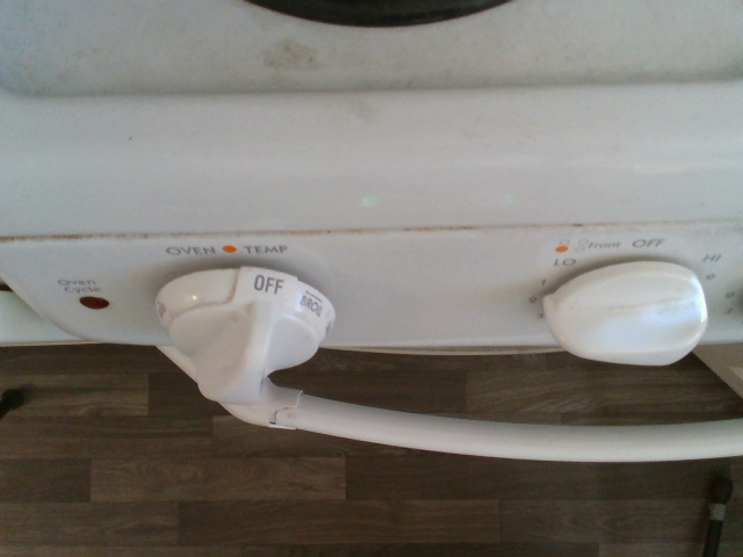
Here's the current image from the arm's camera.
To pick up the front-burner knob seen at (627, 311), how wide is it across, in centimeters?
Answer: Around 3.4 centimeters.
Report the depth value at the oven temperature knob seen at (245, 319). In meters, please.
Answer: Around 0.214 meters.
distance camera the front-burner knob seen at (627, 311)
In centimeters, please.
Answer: Around 22.7 centimeters.
